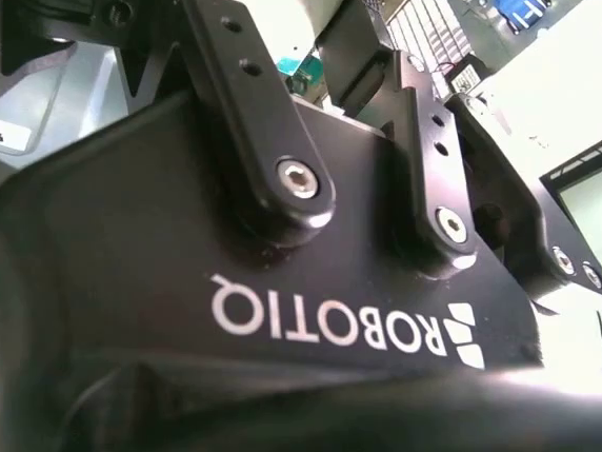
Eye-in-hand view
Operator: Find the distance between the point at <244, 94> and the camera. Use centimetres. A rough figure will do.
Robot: It's roughly 8 cm from the lens.
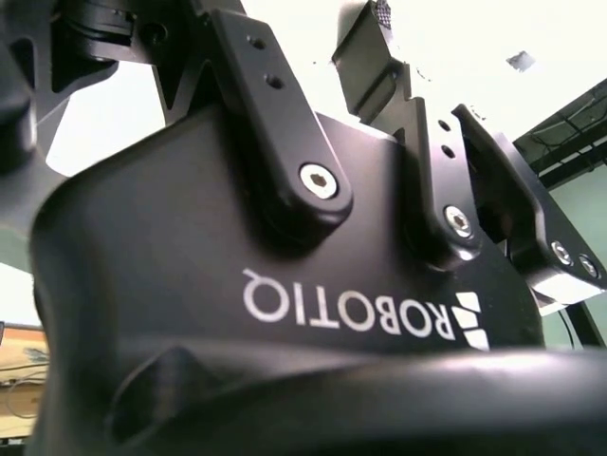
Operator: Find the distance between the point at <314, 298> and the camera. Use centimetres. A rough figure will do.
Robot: It's roughly 7 cm from the lens.
